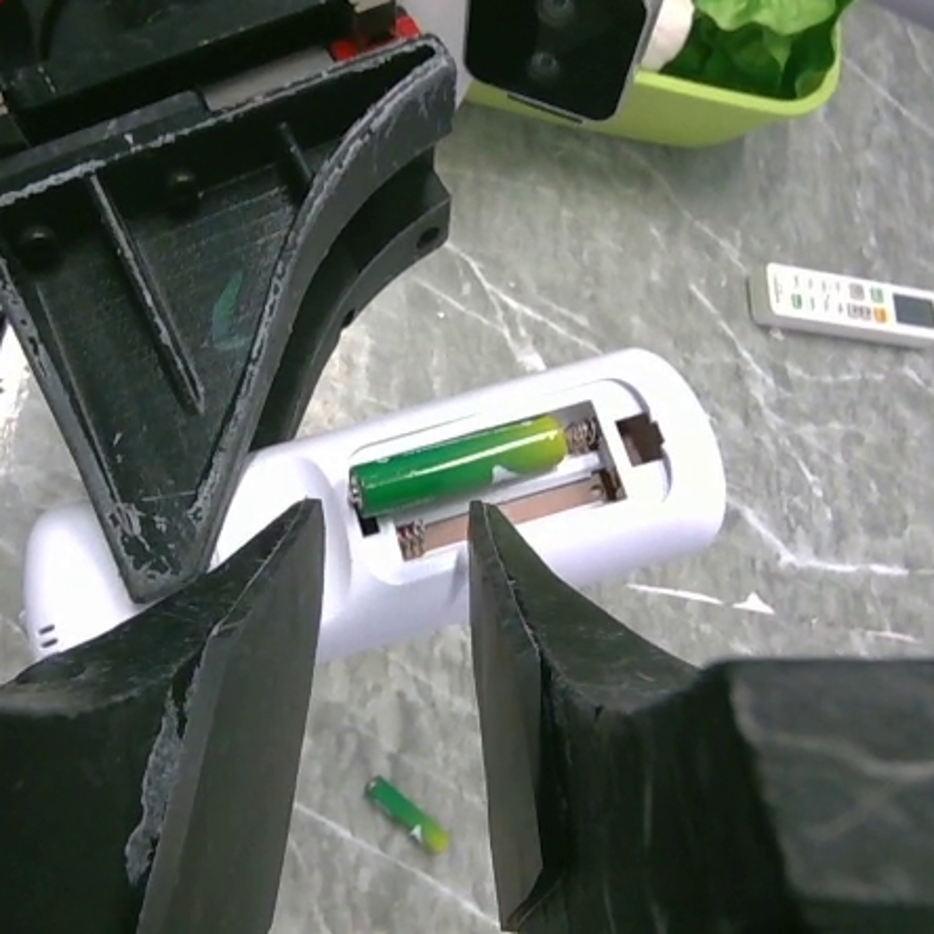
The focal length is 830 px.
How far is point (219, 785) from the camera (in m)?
0.081
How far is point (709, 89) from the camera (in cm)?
45.2
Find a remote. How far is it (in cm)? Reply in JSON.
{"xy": [792, 297], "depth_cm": 52.1}
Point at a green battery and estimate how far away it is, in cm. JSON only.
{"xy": [379, 792], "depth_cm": 37.0}
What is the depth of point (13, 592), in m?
0.346
